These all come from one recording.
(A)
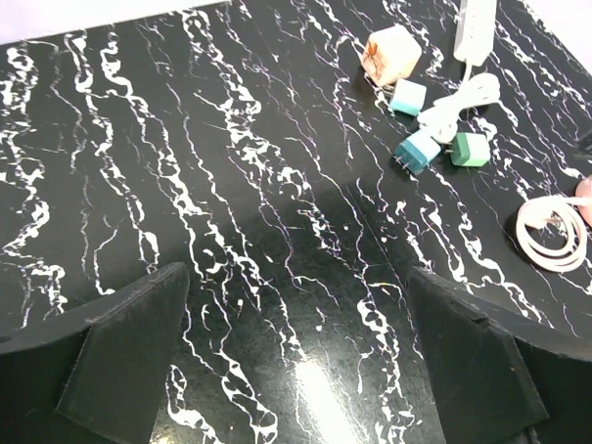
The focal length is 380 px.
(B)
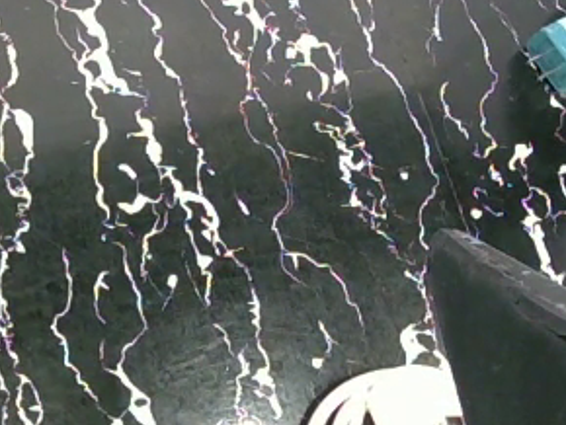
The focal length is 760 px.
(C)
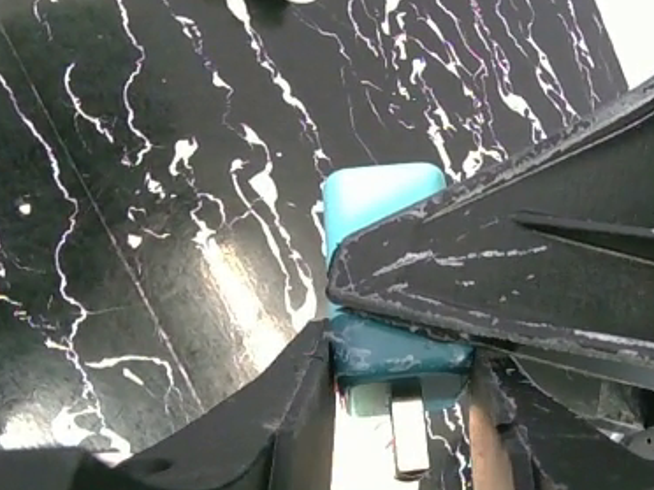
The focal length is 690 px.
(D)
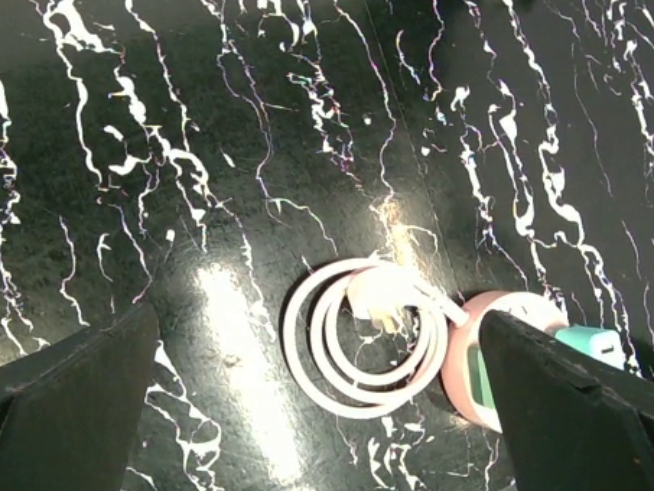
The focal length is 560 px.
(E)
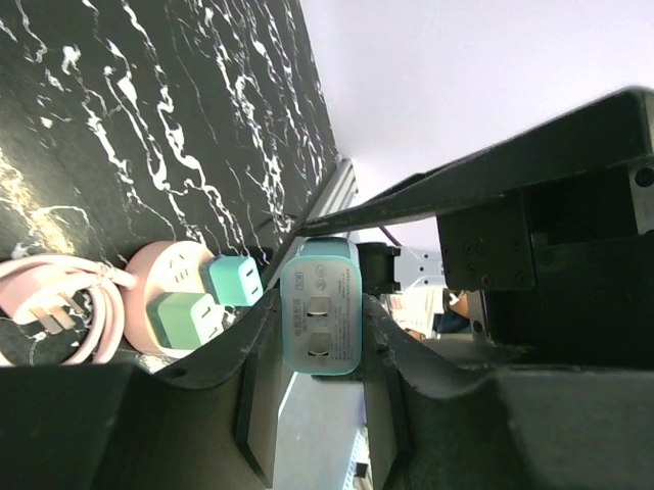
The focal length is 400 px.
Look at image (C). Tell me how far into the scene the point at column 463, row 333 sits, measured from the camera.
~4.7 inches

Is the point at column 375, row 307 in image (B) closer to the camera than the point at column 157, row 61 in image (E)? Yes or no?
no

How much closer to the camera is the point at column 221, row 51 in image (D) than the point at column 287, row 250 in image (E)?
8.8 inches

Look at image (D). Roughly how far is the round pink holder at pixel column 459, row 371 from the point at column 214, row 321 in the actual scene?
~6.6 inches

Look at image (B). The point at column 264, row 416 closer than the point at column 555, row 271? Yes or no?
yes

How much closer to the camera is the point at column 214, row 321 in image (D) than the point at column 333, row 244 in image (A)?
4.5 inches

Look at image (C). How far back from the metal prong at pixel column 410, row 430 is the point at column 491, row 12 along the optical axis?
~16.1 inches

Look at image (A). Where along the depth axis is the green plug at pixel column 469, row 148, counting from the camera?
~20.0 inches

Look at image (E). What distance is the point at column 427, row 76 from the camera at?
~27.4 inches

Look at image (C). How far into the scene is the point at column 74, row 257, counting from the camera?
~12.9 inches

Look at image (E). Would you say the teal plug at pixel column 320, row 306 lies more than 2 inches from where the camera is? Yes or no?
yes

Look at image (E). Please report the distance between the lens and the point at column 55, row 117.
~10.5 inches

